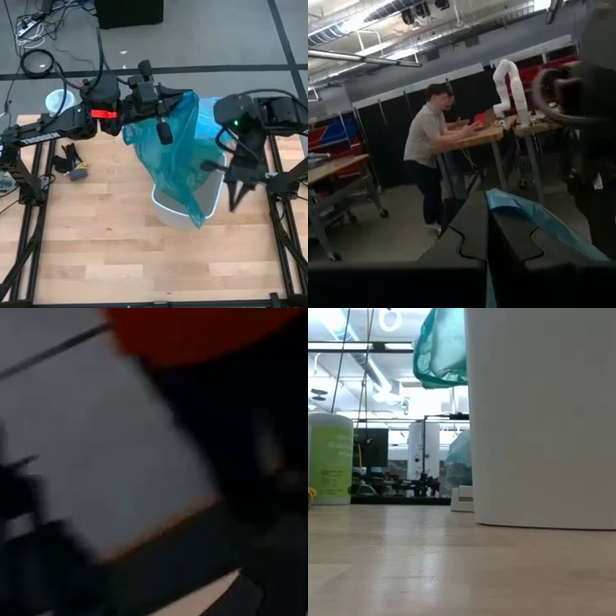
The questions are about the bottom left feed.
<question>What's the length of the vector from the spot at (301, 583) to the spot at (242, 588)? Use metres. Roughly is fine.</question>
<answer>0.01</answer>
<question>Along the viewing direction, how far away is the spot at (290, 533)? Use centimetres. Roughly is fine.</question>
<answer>9</answer>
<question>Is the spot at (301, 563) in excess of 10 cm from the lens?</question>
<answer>no</answer>
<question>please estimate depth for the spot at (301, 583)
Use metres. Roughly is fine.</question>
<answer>0.07</answer>
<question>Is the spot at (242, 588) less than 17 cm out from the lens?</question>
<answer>yes</answer>
